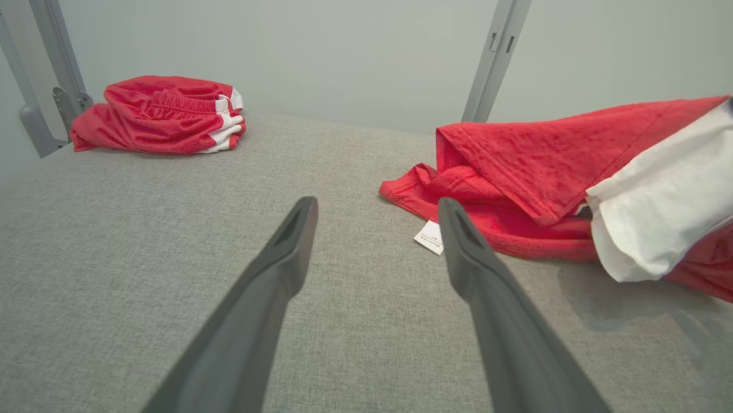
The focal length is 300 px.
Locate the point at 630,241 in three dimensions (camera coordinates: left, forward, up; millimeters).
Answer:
(-180, 197, -24)

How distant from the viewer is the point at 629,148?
0.706 feet

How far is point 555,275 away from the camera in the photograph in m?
0.248

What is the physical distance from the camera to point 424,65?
0.675 meters

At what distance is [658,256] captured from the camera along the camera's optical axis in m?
0.188

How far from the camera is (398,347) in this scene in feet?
0.625

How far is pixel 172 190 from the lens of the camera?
0.275 meters

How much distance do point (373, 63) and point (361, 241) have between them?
1.830 ft

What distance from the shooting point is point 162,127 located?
29.8 centimetres

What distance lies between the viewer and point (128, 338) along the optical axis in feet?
0.579

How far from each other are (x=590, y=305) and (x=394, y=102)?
2.004 ft

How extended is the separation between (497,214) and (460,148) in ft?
0.225

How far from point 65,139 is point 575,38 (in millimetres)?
1243

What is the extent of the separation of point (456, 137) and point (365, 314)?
17.6 cm

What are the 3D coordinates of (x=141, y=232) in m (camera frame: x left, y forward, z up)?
(0.176, 0.234, -0.021)

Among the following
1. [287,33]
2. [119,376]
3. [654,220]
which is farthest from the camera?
[287,33]

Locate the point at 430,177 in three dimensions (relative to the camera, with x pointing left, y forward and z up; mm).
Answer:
(-64, 291, 29)

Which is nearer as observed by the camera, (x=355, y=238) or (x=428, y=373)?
(x=428, y=373)

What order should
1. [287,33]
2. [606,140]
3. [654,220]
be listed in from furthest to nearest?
[287,33] > [606,140] > [654,220]

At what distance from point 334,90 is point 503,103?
0.423 metres

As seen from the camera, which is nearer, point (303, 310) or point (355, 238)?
point (303, 310)

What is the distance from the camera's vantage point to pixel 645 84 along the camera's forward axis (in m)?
0.680

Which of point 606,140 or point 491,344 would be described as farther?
point 606,140
